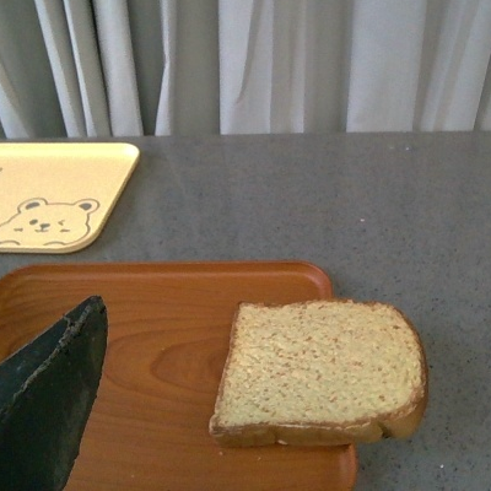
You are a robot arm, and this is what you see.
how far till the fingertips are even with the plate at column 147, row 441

Approx. 12.7 cm.

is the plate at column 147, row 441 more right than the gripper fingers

No

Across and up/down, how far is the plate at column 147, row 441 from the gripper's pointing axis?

Left: 9.0 cm, down: 23.5 cm.

